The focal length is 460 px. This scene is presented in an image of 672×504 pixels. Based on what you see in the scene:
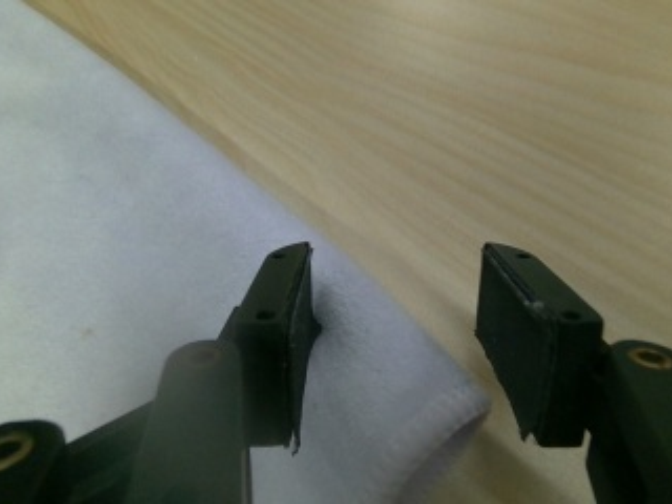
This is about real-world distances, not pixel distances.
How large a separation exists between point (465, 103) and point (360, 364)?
0.11 meters

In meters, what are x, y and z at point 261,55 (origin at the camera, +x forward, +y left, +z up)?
(0.189, 0.031, 0.081)

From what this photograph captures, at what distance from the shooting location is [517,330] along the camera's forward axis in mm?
80

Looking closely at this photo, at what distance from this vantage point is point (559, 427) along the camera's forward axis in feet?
0.24

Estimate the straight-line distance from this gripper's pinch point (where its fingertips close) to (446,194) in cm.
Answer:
4.6

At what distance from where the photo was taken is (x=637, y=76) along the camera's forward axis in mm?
153

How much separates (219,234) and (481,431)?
0.10 meters

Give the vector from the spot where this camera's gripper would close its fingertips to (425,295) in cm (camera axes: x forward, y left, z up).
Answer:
(1.9, -1.2, -0.6)

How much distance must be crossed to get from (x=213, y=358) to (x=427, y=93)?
0.13 m

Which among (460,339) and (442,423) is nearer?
(442,423)

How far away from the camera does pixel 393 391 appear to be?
0.09m

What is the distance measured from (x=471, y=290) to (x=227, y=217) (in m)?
0.08

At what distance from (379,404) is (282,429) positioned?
0.083ft

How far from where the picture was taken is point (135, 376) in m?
0.12

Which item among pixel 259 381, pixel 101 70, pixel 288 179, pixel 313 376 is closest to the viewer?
pixel 259 381

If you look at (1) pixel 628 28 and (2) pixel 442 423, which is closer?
(2) pixel 442 423

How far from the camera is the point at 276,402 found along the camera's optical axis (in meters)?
0.07

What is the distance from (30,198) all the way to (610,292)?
0.20 metres

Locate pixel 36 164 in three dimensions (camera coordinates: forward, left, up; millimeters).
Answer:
(183, 117, 34)

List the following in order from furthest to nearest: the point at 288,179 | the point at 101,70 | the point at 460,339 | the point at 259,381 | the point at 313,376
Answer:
1. the point at 101,70
2. the point at 288,179
3. the point at 460,339
4. the point at 313,376
5. the point at 259,381

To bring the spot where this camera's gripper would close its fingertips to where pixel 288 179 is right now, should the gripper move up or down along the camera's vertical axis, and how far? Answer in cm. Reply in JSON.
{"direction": "up", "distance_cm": 3.1}

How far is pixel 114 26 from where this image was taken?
8.51 inches

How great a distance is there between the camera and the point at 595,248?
12.8cm

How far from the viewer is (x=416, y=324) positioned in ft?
0.39

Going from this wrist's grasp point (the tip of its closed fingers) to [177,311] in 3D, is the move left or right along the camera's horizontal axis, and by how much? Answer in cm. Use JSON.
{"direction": "left", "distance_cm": 5.9}

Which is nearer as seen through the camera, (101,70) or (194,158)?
(194,158)

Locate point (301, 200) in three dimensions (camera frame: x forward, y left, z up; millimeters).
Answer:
(153, 11, 17)
